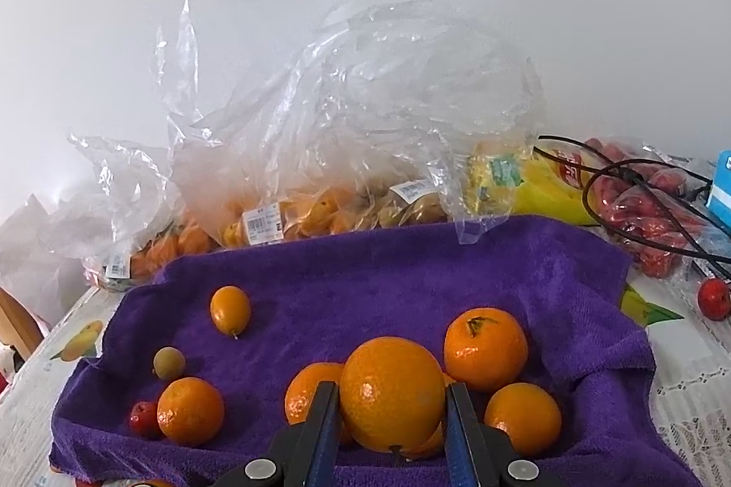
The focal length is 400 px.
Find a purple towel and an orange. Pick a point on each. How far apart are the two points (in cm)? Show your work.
Purple towel: at (320, 296), depth ≈ 31.2 cm
Orange: at (487, 349), depth ≈ 18.6 cm
Difference across the image ≈ 10.4 cm
Depth difference = 31.2 - 18.6 = 12.6 cm
Distance = sqrt(difference across the image^2 + depth difference^2) = sqrt(10.4^2 + 12.6^2) = 16.3 cm
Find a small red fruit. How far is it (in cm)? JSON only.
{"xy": [715, 296], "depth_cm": 20.0}
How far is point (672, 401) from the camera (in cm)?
17.1
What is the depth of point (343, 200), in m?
0.382
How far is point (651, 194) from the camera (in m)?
0.266
